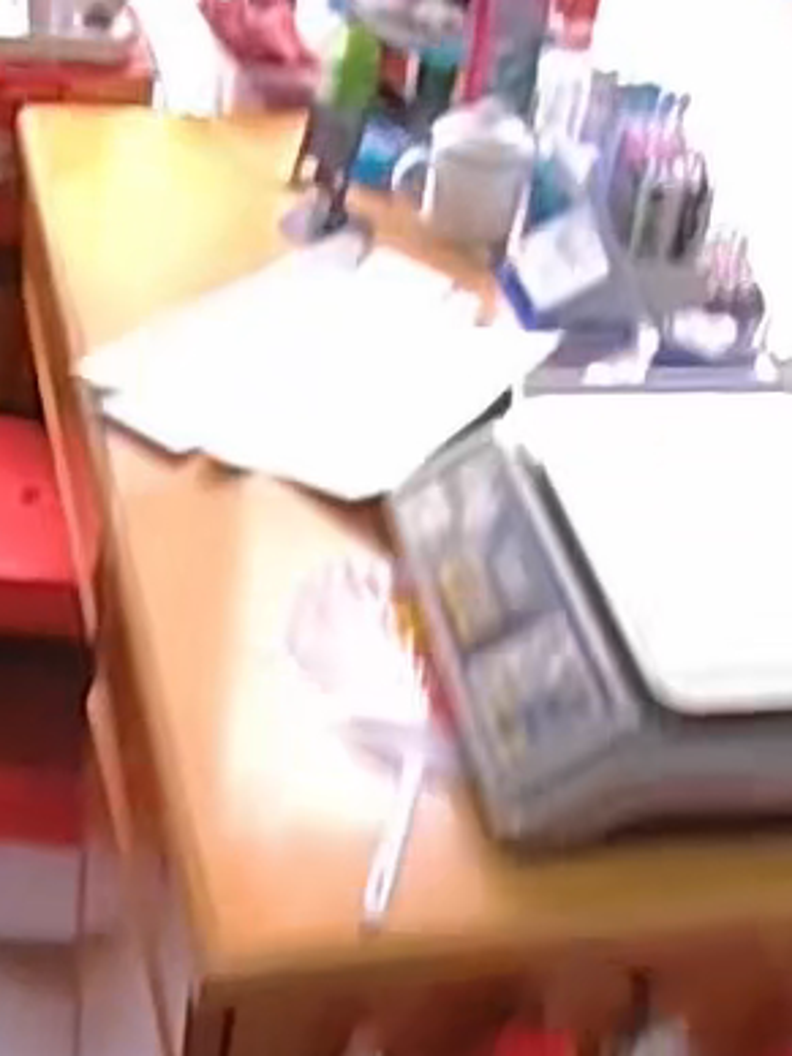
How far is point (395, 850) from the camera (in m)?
0.99
